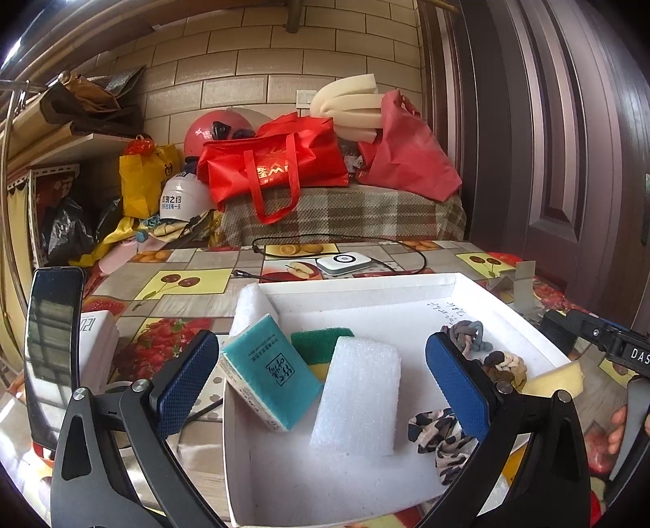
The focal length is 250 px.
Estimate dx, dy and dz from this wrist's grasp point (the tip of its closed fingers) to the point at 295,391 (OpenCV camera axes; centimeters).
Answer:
(-1.7, 5.3, 2.8)

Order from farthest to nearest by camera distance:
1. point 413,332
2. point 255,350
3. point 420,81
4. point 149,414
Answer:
point 420,81
point 413,332
point 255,350
point 149,414

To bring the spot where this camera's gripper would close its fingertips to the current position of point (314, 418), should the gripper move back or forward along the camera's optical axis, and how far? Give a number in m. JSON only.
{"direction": "forward", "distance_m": 0.035}

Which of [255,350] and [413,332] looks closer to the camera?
[255,350]

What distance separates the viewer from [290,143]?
58.1cm

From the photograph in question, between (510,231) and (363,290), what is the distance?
0.76 m

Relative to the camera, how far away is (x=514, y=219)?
68.1 centimetres

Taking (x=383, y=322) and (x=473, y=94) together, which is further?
(x=473, y=94)

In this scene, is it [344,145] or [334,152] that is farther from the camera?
[344,145]

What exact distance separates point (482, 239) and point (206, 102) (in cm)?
116.3

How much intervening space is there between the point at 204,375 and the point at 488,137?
0.93 m

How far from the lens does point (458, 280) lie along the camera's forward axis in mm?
335

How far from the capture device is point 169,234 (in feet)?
2.15

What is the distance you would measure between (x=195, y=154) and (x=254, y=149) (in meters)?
0.22

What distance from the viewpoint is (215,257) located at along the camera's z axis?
494mm

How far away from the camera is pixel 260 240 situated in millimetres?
659

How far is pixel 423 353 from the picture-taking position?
0.23 meters

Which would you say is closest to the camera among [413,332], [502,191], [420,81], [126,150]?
[413,332]

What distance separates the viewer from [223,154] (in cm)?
59.5

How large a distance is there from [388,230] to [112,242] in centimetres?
88.9

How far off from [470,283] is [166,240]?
76.6 cm

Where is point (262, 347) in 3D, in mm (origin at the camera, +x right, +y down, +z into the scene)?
(-39, 55, 158)

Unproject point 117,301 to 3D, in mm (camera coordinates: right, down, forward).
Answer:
(-330, 57, 302)

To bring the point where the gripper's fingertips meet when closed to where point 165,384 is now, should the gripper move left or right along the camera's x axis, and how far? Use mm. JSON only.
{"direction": "left", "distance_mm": 53}

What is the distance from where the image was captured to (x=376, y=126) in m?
0.69

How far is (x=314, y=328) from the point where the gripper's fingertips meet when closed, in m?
0.15

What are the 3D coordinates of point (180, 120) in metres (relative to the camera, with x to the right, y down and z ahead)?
(-0.576, -0.592, 0.775)
